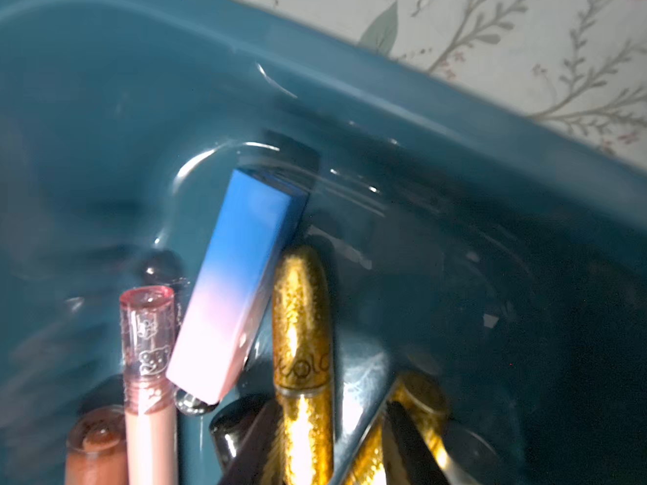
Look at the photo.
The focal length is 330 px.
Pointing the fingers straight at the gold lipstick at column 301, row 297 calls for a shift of 1.1 centimetres to the left and 2.9 centimetres up.
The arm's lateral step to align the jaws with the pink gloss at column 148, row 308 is 6.4 centimetres to the left.
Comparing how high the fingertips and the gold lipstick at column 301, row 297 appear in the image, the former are lower.
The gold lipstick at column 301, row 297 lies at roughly 9.6 centimetres from the camera.
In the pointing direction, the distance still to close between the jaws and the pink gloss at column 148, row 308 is 2.5 centimetres.
